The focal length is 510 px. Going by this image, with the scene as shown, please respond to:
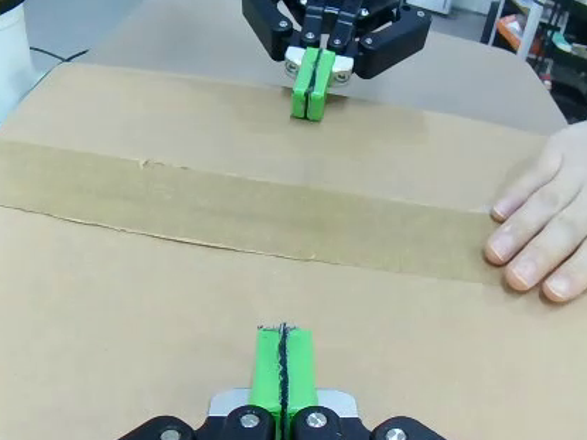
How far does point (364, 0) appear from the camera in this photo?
12.09 inches

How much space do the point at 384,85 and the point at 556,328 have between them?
1.404ft

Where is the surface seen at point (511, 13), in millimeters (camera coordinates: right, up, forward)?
(1379, 1279, 2833)

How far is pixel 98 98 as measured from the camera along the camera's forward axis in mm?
274

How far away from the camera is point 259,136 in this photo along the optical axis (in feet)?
0.868

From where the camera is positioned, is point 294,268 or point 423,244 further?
point 423,244

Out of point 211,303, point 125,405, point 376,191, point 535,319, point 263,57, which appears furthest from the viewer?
point 263,57

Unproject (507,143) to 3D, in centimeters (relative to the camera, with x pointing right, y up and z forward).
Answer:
(13.3, 4.7, 29.7)

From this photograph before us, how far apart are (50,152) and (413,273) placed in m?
0.180

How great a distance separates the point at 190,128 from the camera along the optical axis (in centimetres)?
26.3

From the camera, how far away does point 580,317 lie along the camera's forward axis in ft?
0.632

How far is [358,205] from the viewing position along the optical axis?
0.766 ft

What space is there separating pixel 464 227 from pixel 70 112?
215 mm

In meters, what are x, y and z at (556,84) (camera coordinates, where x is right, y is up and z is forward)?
(1.502, 0.761, 2.580)

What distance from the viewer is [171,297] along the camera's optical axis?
168 mm

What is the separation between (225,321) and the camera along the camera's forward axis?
16.4 centimetres

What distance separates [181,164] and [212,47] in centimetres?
39.1

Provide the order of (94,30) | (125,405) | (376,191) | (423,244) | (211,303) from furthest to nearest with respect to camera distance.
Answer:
(94,30) > (376,191) > (423,244) > (211,303) > (125,405)

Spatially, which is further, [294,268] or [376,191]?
[376,191]

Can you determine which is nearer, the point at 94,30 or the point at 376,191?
the point at 376,191

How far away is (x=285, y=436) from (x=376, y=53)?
23.3 centimetres

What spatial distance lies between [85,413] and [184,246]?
0.074 meters

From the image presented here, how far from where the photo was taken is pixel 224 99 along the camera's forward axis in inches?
11.35
